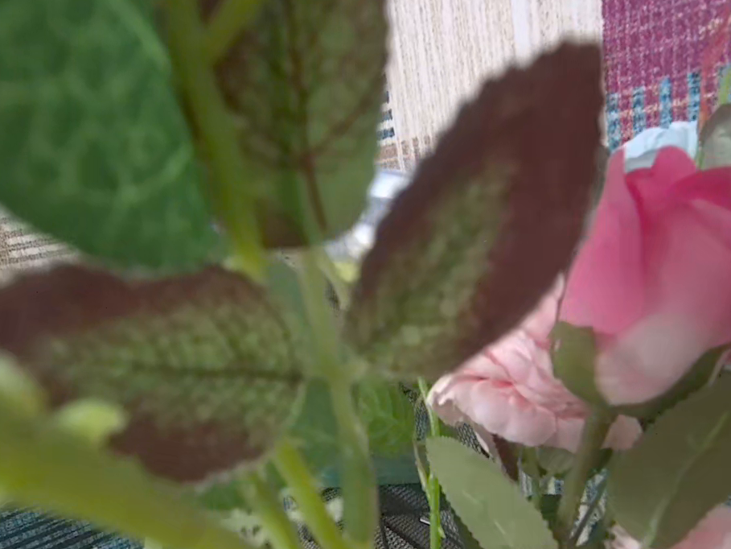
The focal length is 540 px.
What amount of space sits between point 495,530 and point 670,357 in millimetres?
61

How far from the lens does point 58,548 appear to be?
0.643 metres

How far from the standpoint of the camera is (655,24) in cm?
31.5

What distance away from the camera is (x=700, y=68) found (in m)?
0.302

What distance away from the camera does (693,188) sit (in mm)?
121

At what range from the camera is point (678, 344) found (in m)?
0.116

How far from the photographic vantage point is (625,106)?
0.337 m

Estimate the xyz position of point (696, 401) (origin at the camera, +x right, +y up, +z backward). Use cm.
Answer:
(7.2, -2.6, -11.8)

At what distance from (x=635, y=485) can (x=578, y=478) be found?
0.050 feet

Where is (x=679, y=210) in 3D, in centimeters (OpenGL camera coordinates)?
(6.5, 1.2, -11.7)

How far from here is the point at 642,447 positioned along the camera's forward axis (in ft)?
0.410

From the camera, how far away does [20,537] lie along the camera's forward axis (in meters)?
0.621

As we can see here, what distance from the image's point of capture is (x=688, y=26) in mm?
303

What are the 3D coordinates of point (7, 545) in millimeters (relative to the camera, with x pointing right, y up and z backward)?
(-436, -307, -613)
